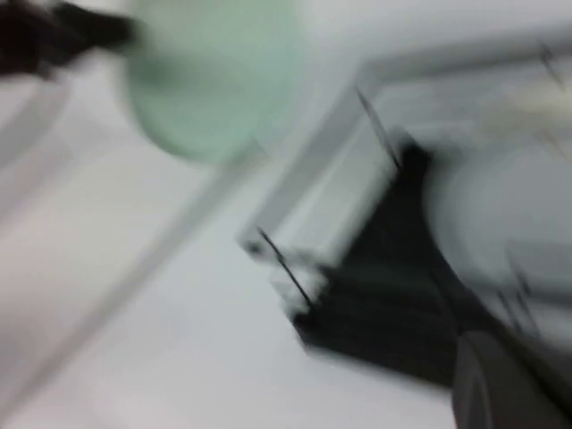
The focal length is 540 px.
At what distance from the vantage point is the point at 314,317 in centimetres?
52.7

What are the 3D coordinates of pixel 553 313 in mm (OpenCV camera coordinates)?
(197, 64, 401)

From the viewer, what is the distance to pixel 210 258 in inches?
27.64

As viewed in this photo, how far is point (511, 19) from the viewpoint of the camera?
56.6 centimetres

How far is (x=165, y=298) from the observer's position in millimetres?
688

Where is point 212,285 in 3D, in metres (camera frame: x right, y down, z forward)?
(-0.088, 0.072, 0.660)

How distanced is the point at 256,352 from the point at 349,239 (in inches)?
6.25

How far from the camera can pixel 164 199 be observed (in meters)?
0.87

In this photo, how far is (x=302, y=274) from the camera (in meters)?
0.59

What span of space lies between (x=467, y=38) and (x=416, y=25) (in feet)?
0.20

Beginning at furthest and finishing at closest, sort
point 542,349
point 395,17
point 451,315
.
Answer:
point 395,17 > point 451,315 > point 542,349

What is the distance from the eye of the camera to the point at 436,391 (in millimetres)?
438

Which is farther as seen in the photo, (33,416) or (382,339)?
(33,416)

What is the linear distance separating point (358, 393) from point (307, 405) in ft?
0.16

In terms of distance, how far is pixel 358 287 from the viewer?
526 millimetres

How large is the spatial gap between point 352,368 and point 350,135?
0.36 meters

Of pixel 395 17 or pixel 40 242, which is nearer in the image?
pixel 395 17

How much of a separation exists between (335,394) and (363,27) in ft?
1.44

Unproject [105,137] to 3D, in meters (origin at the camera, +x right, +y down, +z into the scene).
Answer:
(-0.363, -0.182, 1.111)

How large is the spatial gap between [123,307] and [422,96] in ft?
1.55

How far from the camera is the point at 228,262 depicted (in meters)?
0.68

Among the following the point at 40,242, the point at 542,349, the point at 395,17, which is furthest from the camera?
the point at 40,242

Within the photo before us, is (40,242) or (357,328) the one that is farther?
(40,242)
